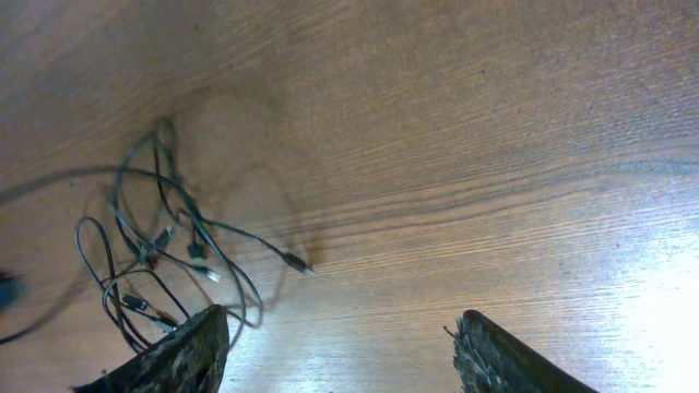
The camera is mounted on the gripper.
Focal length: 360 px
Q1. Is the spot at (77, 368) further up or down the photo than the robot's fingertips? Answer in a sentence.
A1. The spot at (77, 368) is further down in the photo.

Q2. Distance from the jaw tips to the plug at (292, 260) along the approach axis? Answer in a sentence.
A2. The forward offset of the plug at (292, 260) from the gripper's fingertips along the gripper's pointing direction is 0.206 m.

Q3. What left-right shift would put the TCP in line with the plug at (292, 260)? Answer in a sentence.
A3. Relative to the jaws, the side-to-side position of the plug at (292, 260) is 0.052 m to the left.

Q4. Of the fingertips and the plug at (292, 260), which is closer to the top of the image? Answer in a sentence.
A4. The plug at (292, 260) is nearer the top of the image than the fingertips.

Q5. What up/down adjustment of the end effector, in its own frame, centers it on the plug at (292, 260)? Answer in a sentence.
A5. For the arm to point straight at the plug at (292, 260), its up/down shift in the end effector's frame is 0.123 m down.

